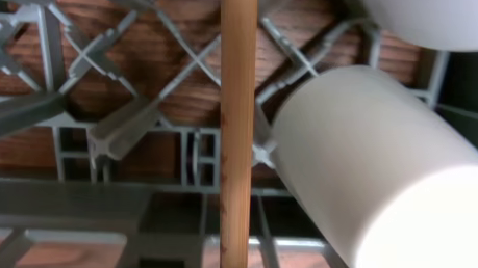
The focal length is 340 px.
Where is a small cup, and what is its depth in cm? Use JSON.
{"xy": [397, 192], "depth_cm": 10.4}
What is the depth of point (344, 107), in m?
0.137
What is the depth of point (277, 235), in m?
0.168
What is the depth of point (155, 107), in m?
0.172
